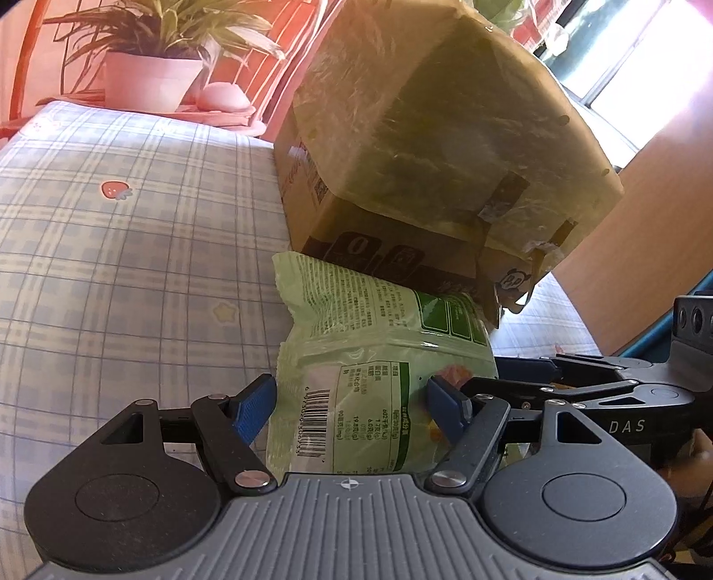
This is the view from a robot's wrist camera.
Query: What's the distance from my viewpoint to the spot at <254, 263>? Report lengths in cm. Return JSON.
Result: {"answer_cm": 23.7}
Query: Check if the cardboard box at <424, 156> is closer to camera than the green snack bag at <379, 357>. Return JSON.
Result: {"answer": false}
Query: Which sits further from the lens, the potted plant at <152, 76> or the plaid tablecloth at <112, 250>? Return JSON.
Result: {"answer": "potted plant"}
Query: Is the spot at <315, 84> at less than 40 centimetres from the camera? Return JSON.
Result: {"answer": true}
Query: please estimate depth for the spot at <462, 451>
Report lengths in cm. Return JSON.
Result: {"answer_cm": 6.9}
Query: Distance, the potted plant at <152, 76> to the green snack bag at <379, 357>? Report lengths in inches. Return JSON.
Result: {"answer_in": 17.0}
